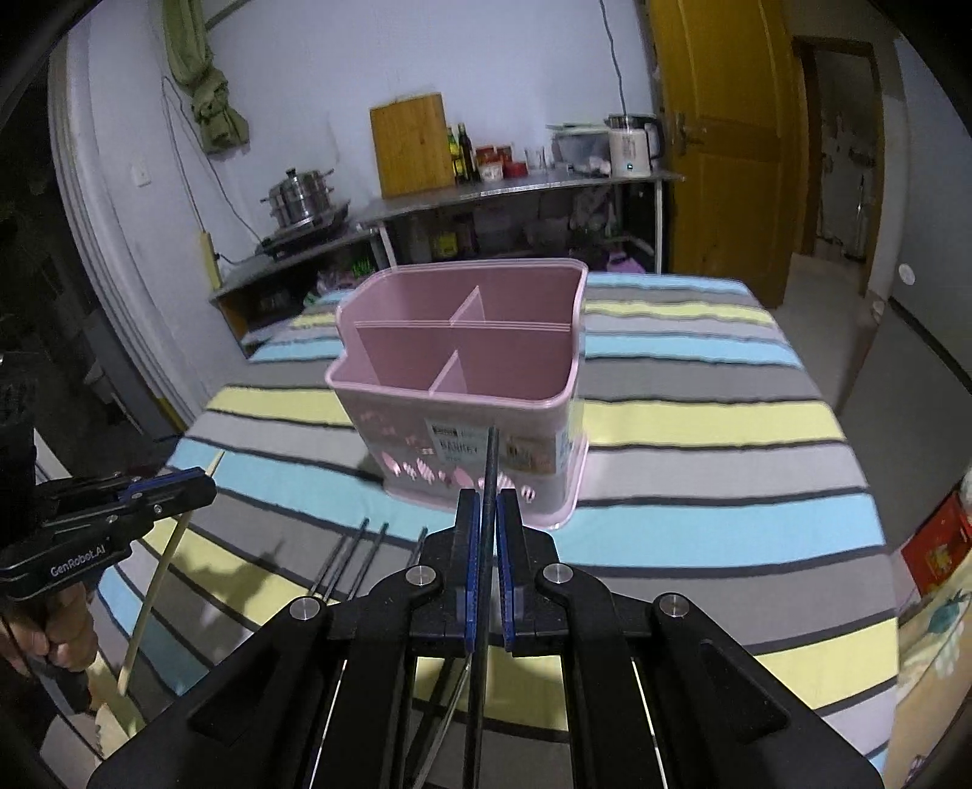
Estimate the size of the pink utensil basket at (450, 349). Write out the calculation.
Actual size ≈ 15.6 cm
Edges: (456, 263), (456, 497)
Apparent size = 497 - 263 = 234 px
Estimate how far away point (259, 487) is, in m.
0.304
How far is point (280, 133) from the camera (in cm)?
113.8
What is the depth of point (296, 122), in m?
1.125
